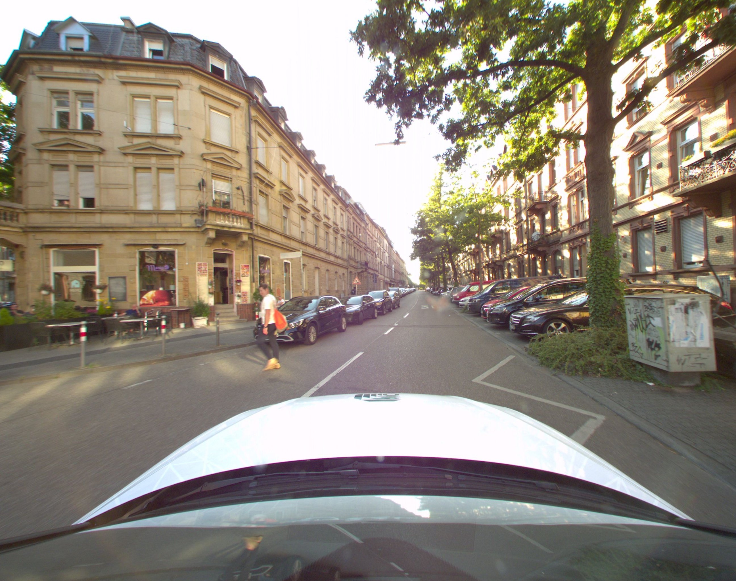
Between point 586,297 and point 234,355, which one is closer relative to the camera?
point 586,297

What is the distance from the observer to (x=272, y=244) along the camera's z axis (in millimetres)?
17463

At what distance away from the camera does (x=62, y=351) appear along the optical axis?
8390 millimetres

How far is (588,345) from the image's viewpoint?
514 cm

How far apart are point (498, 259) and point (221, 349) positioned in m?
38.2

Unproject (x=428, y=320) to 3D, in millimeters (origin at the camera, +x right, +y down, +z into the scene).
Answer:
(2879, 1613, 14363)

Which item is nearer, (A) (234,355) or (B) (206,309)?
(A) (234,355)

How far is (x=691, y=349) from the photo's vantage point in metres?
3.75

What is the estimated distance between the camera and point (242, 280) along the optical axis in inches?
581

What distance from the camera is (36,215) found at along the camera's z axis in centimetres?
1253

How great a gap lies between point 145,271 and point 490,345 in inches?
603

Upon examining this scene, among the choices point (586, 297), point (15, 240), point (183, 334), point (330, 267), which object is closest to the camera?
point (586, 297)

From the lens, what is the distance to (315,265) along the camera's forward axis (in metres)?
24.6

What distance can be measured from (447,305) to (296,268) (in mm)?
14188

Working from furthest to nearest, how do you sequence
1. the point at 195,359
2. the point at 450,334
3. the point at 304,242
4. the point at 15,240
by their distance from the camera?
the point at 304,242 → the point at 15,240 → the point at 450,334 → the point at 195,359

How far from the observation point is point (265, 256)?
16749mm

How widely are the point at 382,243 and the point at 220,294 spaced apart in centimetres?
5225

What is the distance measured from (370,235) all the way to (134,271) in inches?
1592

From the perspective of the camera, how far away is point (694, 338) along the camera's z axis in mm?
3758

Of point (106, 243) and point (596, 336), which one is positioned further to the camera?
point (106, 243)

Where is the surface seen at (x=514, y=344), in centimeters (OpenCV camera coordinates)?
(377, 148, 735)

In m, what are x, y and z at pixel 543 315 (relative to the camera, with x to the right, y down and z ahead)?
(4.60, 0.71, 7.44)

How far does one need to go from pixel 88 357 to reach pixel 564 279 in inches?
580
